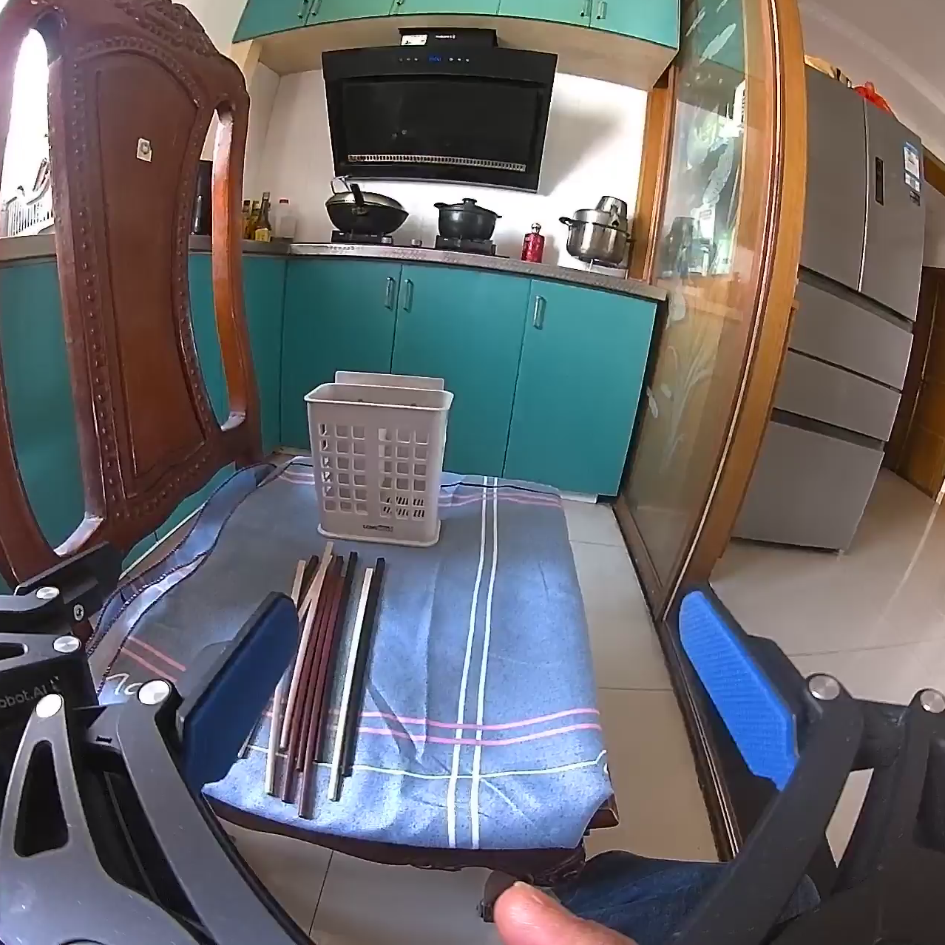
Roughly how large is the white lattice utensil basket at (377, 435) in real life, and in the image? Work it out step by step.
Real span ~ 18.4 cm
Opposite edges: (367, 541), (381, 375)
Span in the image = sqrt((381 - 367)**2 + (541 - 375)**2) = 167 px
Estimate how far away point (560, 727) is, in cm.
26.3
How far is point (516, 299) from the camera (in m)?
1.379
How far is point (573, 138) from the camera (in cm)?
159.3
